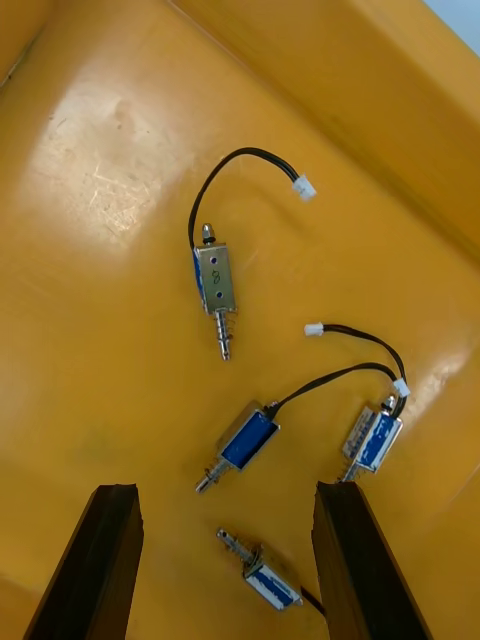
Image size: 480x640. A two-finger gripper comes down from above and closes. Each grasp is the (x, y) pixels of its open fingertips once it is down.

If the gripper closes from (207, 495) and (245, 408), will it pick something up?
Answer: No

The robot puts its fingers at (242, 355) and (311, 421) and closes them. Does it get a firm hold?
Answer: No

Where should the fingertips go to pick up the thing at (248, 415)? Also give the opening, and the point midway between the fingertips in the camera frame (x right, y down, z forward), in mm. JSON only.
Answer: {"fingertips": [[207, 418], [266, 463]], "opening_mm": 39, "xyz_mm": [3, 65, 195]}

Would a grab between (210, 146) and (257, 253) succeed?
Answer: No

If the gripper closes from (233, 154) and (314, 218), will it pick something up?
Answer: Yes

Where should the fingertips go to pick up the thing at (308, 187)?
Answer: [[245, 188], [307, 167]]

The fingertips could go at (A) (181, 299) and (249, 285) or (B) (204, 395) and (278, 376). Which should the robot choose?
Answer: A

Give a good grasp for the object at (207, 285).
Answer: [[176, 299], [254, 285]]

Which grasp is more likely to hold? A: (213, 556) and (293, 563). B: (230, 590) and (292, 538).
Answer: B

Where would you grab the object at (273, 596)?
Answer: [[227, 584], [280, 534]]

